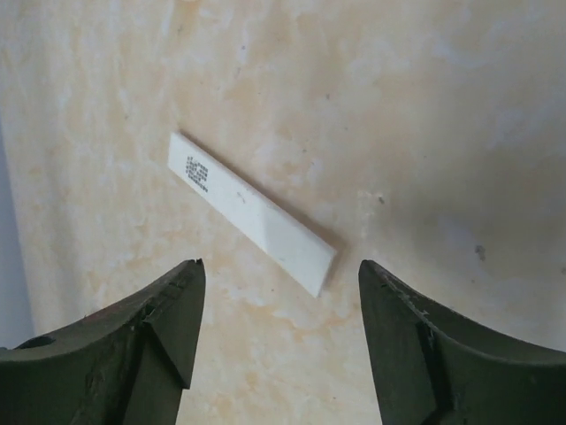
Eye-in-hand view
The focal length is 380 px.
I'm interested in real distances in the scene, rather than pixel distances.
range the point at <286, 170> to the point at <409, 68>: 7.8cm.
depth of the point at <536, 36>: 11.9cm.
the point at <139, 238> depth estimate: 33.2cm.
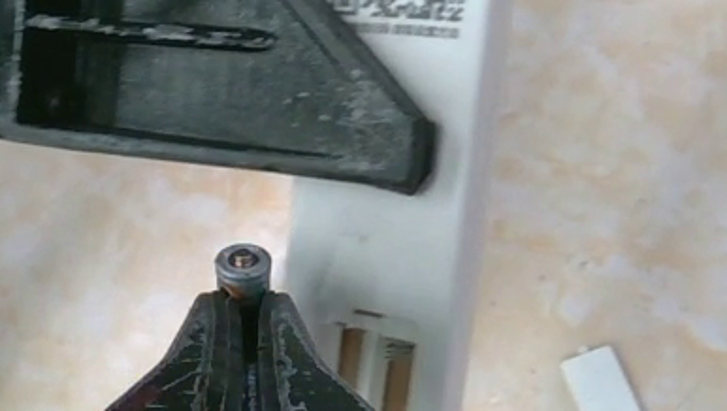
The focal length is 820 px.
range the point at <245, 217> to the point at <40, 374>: 16.1cm.
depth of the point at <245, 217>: 45.4cm.
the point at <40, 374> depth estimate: 47.4cm.
